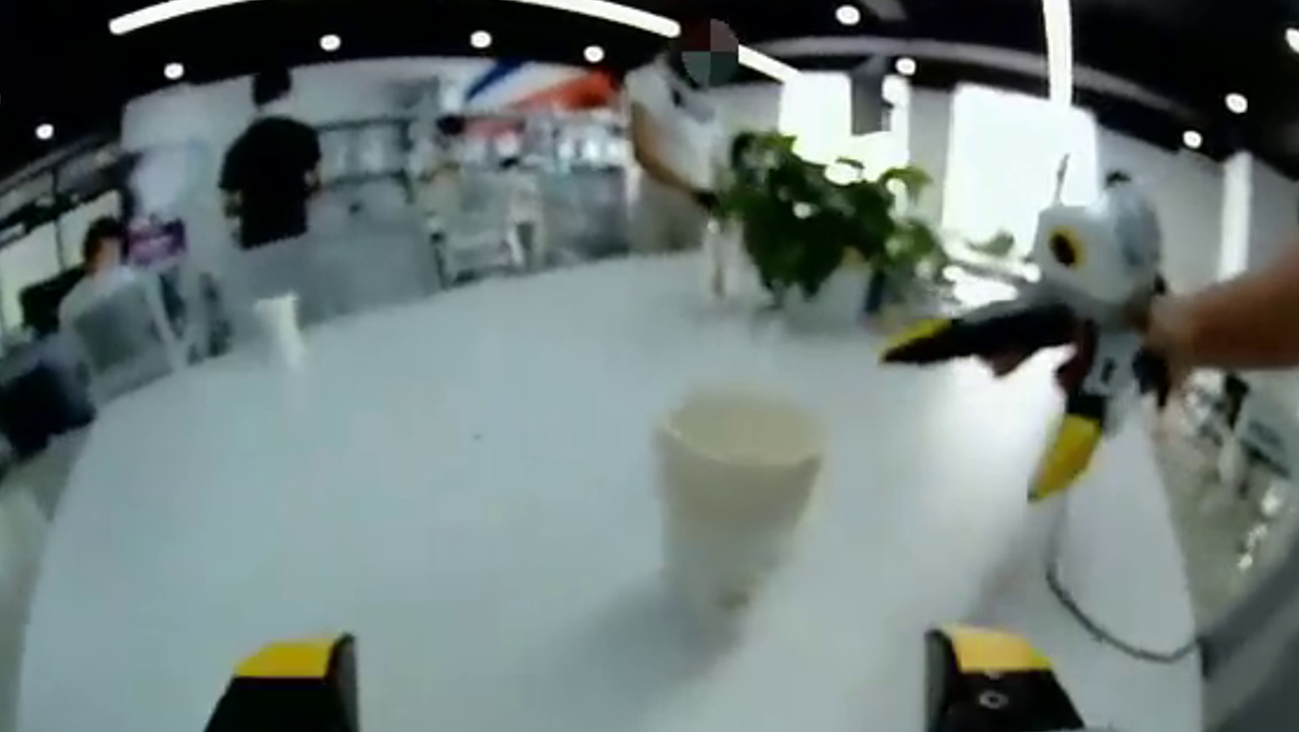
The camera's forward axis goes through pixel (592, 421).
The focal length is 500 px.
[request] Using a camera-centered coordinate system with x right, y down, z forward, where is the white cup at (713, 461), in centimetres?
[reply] (3.2, 1.3, 18.8)
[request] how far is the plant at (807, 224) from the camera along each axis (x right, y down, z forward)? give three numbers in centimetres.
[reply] (25.4, -28.6, 63.8)
